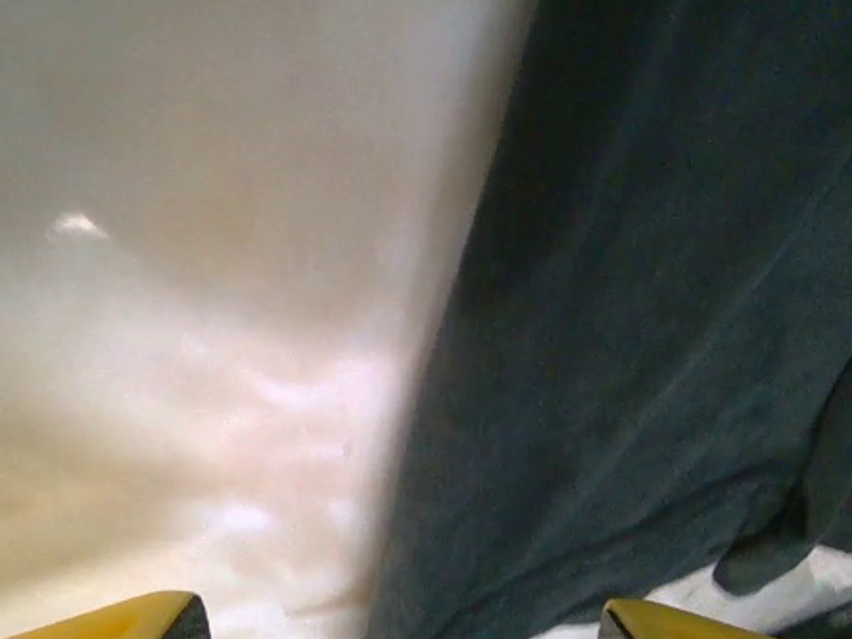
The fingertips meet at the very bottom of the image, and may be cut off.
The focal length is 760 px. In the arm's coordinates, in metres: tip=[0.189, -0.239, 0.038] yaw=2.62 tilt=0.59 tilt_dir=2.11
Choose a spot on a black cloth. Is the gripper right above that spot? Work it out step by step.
Black cloth: pixel (739, 284)
Where the gripper would land: (309, 484)
Gap right in the image ≈ 0.073 m
Gap up in the image ≈ 0.016 m
Image right, in the arm's axes = (cos(yaw), sin(yaw)) = (cos(2.62), sin(2.62)) = (-0.867, 0.498)
Image up, in the arm's axes = (-sin(yaw), cos(yaw)) = (-0.498, -0.867)
Move = gap right * image right + gap up * image up = 0.073 * (-0.867, 0.498) + 0.016 * (-0.498, -0.867) = (-0.071, 0.022) m
Target = tip + move = (0.189, -0.239) + (-0.071, 0.022) = (0.118, -0.217) m
Length of the move = sqrt((-0.071)^2 + 0.022^2) = 0.074 m
Lined up (within 0.02 m)? 0.074 >= 0.02, so no
